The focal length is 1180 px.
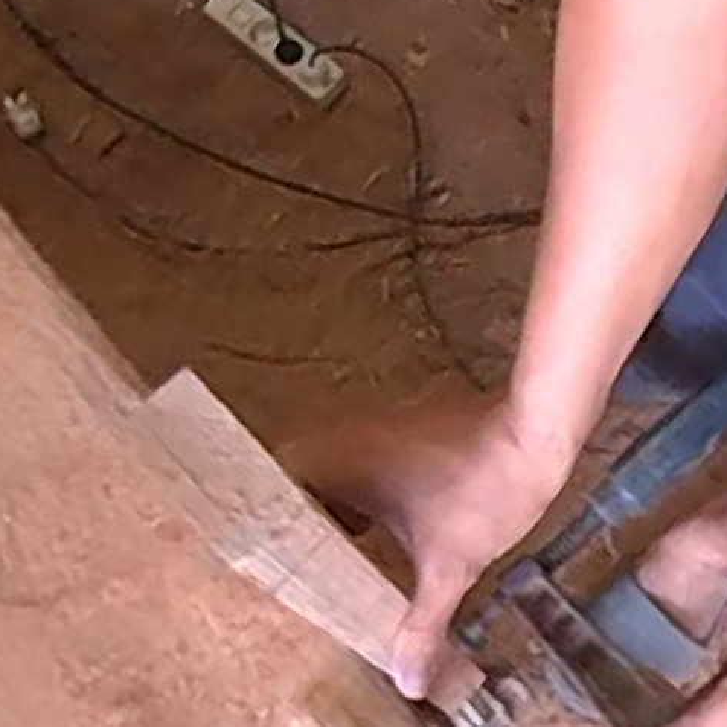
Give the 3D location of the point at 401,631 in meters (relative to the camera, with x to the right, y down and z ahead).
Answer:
(0.019, 0.124, 0.570)

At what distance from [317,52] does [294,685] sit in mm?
995

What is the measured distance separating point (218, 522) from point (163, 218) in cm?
110.2

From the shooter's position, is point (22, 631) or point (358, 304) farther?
point (358, 304)

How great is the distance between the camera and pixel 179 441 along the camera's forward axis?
430 mm

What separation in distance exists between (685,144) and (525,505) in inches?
7.65

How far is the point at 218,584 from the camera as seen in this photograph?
0.66 meters

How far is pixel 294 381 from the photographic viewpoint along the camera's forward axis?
1412 millimetres

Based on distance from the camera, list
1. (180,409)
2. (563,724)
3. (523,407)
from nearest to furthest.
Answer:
(180,409), (523,407), (563,724)

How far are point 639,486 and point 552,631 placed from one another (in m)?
0.09

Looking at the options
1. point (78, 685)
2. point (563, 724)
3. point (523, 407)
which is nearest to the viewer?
point (523, 407)

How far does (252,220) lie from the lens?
1.48 metres

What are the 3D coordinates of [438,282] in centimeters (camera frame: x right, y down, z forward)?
(9.0, -9.8, 142.2)

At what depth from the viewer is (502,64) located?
1.45 metres

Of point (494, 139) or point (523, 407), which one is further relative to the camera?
point (494, 139)

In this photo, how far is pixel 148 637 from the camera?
66.3cm

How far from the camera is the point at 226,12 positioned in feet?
4.90

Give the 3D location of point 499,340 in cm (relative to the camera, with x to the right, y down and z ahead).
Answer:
(16.1, -2.7, 139.6)

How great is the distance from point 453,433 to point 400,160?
0.95 metres

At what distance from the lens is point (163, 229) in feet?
4.82

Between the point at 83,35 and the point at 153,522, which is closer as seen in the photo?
the point at 153,522

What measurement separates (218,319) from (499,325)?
33.9cm

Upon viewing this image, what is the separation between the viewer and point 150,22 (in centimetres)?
157.0
